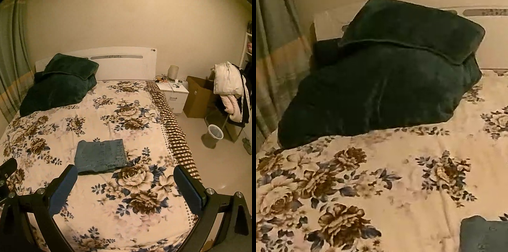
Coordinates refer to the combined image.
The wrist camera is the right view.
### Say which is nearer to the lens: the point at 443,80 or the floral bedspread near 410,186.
the floral bedspread near 410,186

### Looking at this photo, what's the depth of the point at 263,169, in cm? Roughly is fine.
about 128 cm

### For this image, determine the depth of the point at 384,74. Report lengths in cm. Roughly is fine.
about 130 cm

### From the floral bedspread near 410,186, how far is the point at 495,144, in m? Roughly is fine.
about 0.37 m

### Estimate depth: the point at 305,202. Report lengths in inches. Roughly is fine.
about 40 in

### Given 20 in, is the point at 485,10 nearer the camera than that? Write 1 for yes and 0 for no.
0

